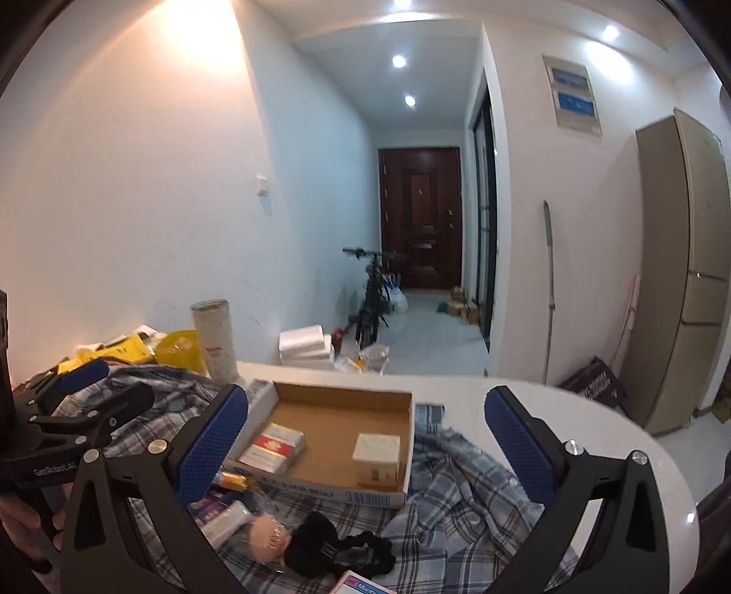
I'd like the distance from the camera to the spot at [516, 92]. 1.02 m
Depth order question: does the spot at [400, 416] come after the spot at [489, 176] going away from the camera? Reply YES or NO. NO
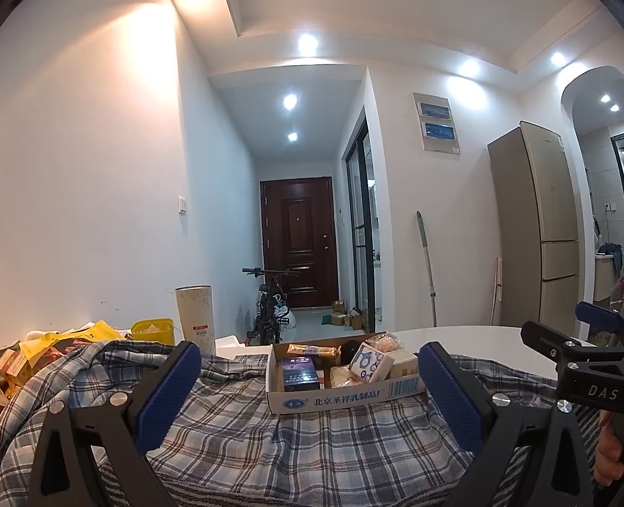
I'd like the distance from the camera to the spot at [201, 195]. 1.69 m
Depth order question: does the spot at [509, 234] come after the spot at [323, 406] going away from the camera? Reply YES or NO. YES
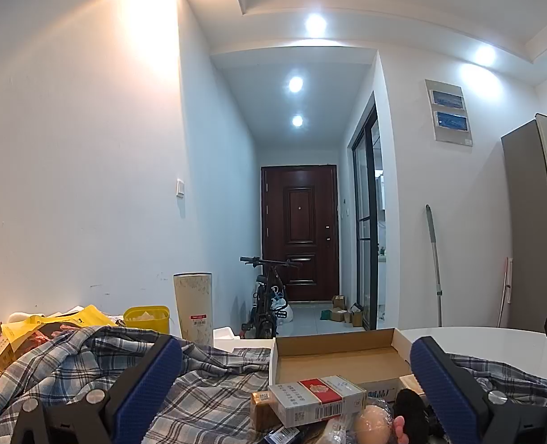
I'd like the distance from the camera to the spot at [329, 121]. 3.24 m
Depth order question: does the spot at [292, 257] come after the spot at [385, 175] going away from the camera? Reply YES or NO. YES
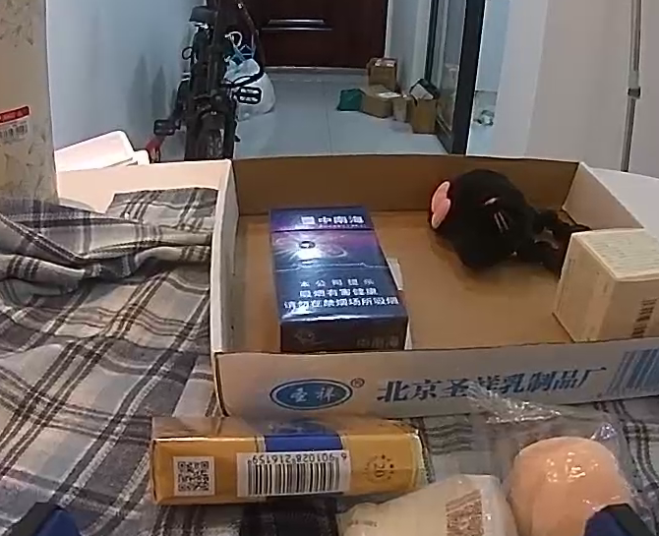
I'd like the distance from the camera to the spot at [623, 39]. 1.37 m
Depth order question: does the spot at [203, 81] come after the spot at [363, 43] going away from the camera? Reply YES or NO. NO
